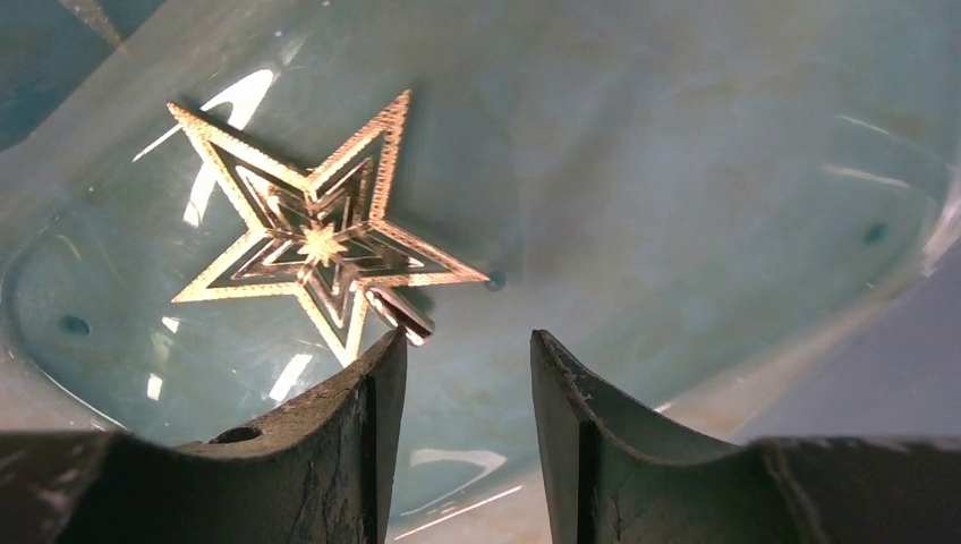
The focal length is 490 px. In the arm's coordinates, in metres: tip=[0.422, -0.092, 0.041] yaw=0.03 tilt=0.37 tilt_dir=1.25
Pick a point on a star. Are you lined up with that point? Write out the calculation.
Star: pixel (322, 252)
Spot straight below the gripper: (460, 304)
Error right in the image: about -0.042 m
Error up in the image: about 0.023 m
Image right, in the arm's axes = (cos(yaw), sin(yaw)) = (cos(0.03), sin(0.03)) = (1.000, 0.030)
Image up, in the arm's axes = (-sin(yaw), cos(yaw)) = (-0.030, 1.000)
Move = error right * image right + error up * image up = -0.042 * (1.000, 0.030) + 0.023 * (-0.030, 1.000) = (-0.043, 0.022) m
New position = tip + move = (0.422, -0.092) + (-0.043, 0.022) = (0.379, -0.070) m
Length of the move = sqrt((-0.043)^2 + 0.022^2) = 0.048 m
Lined up (within 0.02 m)? 0.048 >= 0.02, so no
